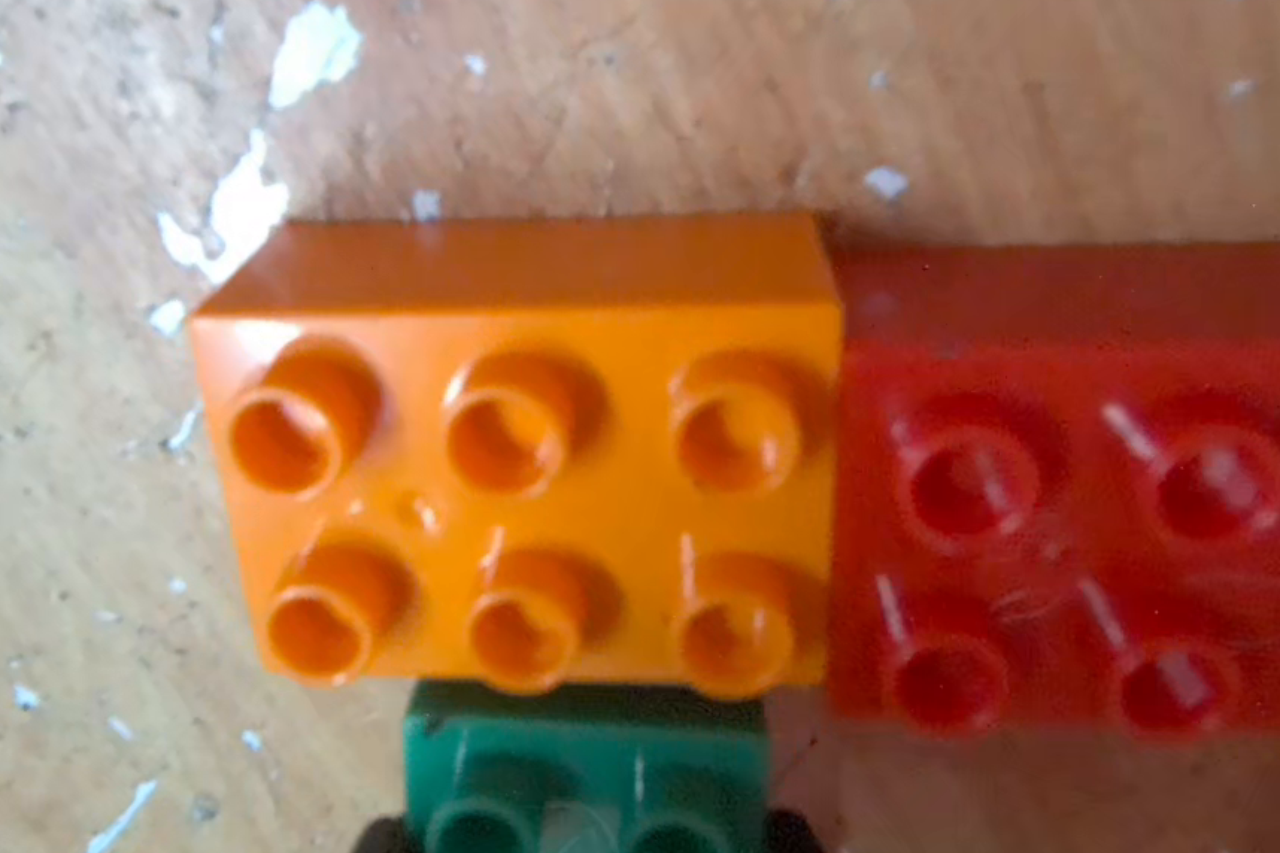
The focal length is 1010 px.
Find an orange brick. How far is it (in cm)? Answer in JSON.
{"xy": [522, 419], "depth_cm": 7.5}
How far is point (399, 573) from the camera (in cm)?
7.9
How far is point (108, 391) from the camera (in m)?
0.100
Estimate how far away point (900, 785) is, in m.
0.108
